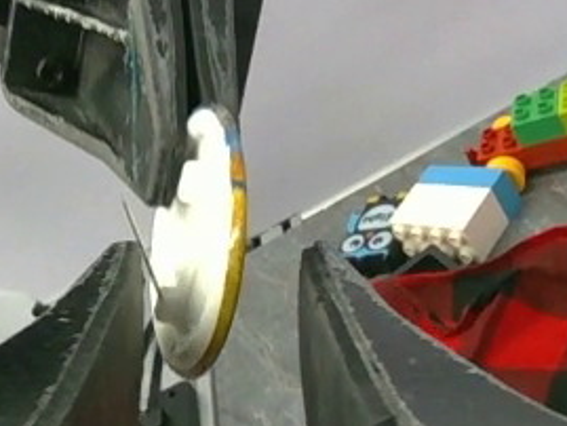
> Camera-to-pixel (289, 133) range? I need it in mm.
797
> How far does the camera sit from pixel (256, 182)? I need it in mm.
821
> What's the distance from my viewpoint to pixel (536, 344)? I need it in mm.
491
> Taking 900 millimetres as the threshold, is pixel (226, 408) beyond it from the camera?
No
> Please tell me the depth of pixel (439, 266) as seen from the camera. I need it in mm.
593
